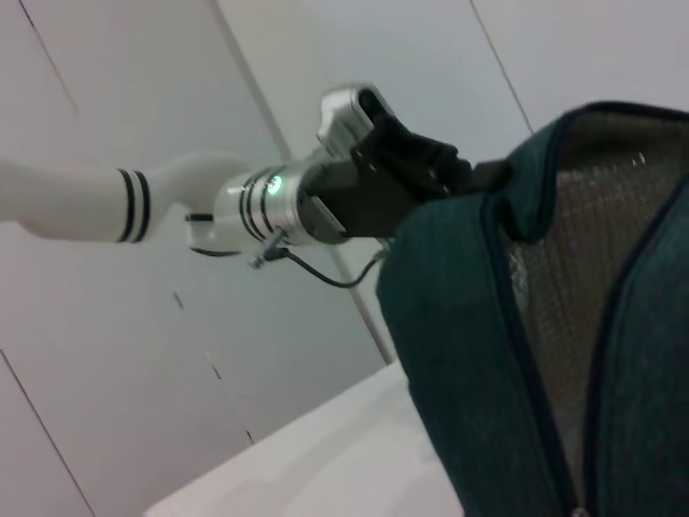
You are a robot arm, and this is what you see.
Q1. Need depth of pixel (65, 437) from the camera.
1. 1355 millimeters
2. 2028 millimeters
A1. 1. 1355 millimeters

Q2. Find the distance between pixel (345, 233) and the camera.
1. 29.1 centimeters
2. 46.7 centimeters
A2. 2. 46.7 centimeters

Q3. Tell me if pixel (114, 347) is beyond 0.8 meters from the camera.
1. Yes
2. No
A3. 1. Yes

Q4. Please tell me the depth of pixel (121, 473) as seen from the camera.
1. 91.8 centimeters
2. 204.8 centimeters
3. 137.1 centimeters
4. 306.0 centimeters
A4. 3. 137.1 centimeters

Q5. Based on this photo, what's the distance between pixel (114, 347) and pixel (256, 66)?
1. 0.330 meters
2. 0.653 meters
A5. 2. 0.653 meters

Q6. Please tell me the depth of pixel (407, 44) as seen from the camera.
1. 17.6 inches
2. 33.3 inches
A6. 2. 33.3 inches

